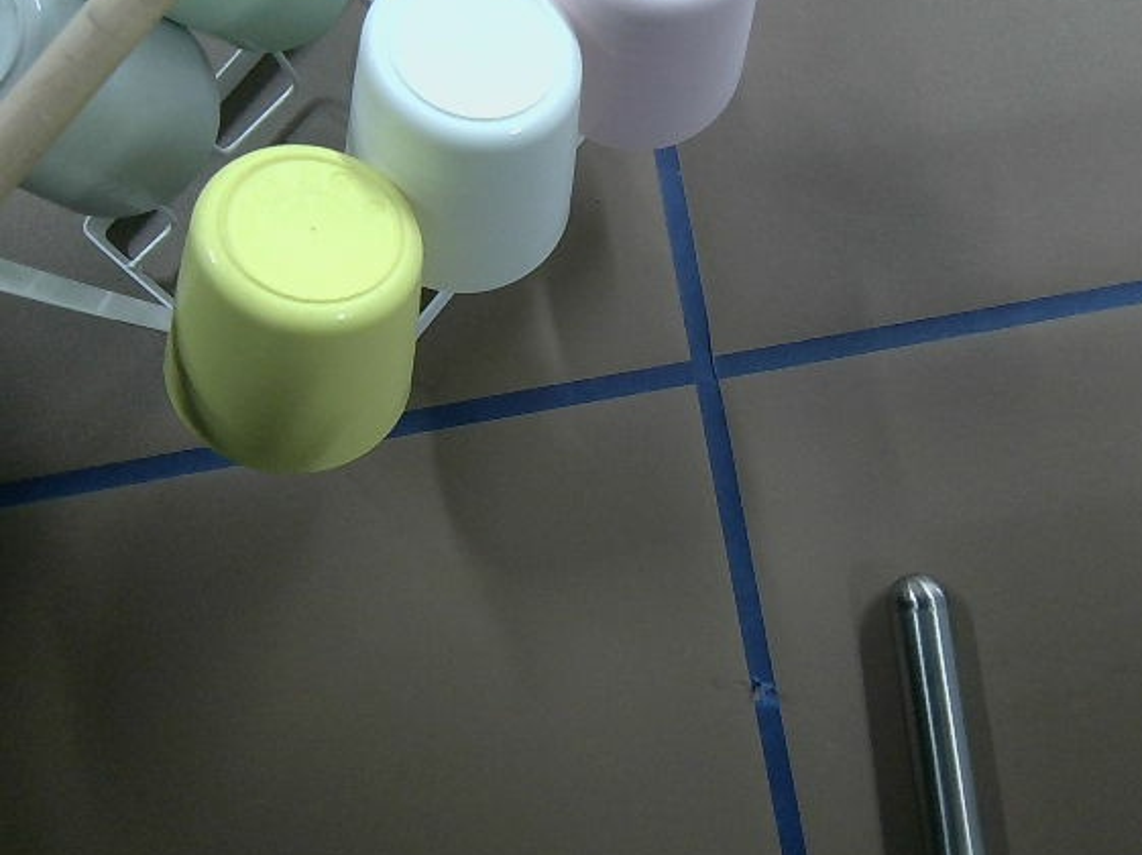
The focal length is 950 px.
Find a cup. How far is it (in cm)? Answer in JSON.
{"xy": [292, 343], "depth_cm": 23.9}
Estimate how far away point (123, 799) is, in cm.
37.7
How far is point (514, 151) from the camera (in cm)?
24.9
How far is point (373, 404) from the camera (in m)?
0.279
